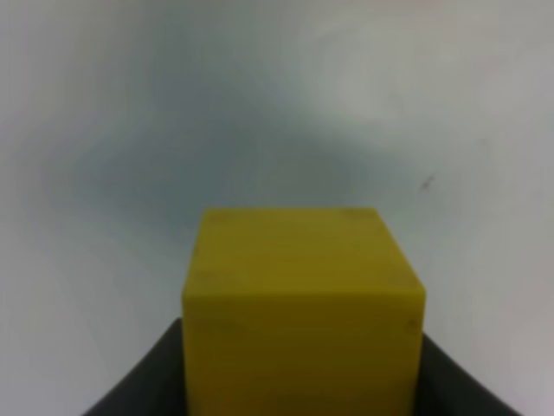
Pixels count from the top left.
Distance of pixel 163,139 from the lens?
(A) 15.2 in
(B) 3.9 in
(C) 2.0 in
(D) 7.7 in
D
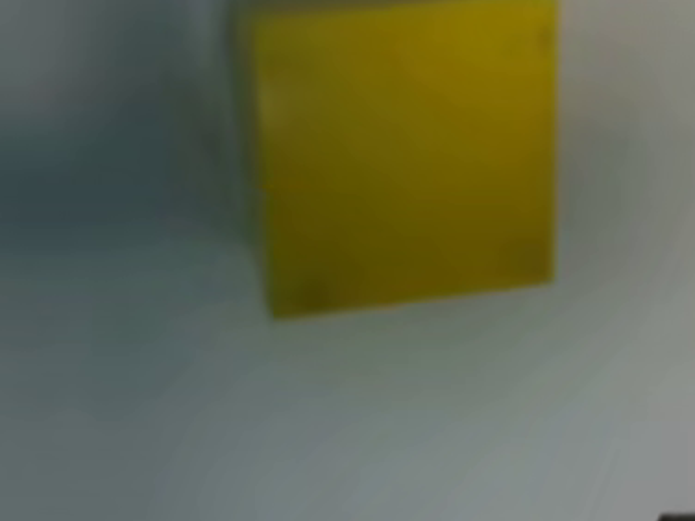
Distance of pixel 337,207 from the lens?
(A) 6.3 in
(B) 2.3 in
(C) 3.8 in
A
